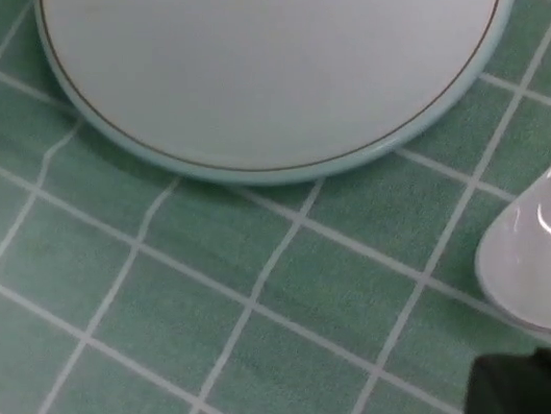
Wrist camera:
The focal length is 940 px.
the spot at pixel 70,45 depth estimate: 36 cm
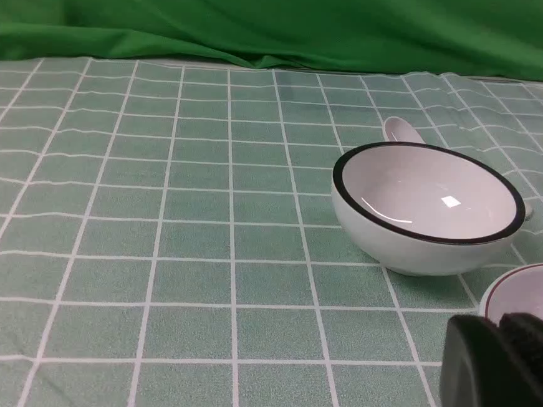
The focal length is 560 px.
the spot at pixel 80,164 depth estimate: 42 cm
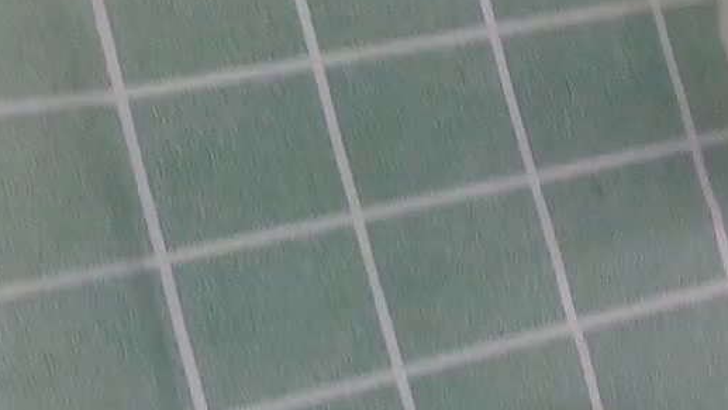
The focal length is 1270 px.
the spot at pixel 40,409 depth estimate: 25 cm
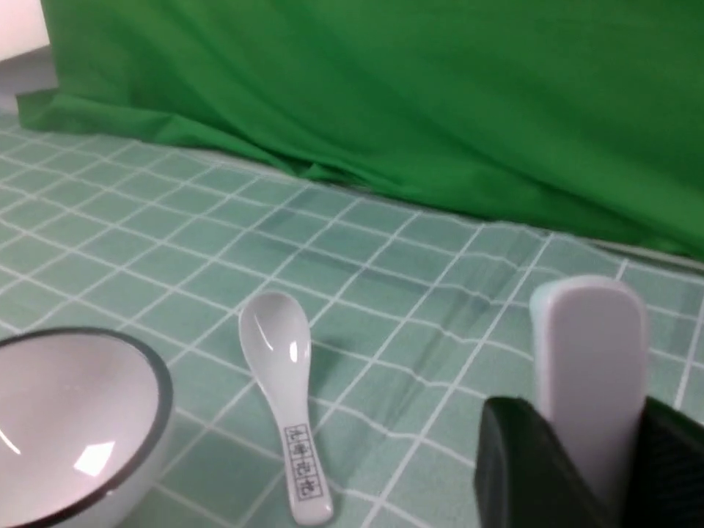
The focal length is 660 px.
the spot at pixel 386,493 depth estimate: 28 cm
